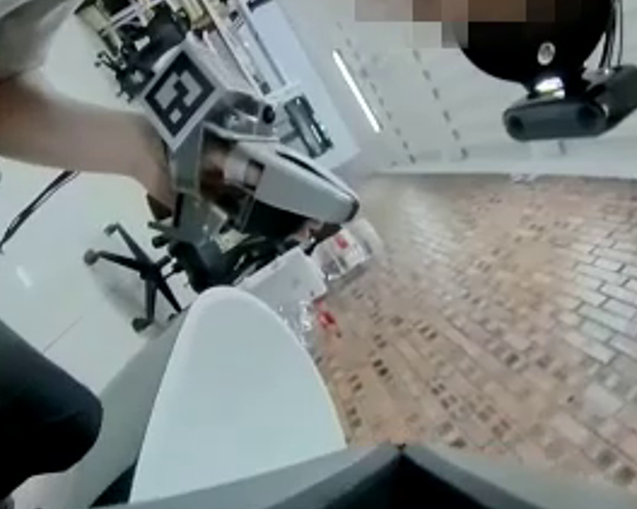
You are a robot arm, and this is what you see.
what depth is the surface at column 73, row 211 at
5.7 ft

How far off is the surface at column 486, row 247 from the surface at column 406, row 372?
2.8 ft

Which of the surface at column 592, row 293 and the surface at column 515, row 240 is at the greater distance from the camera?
the surface at column 515, row 240

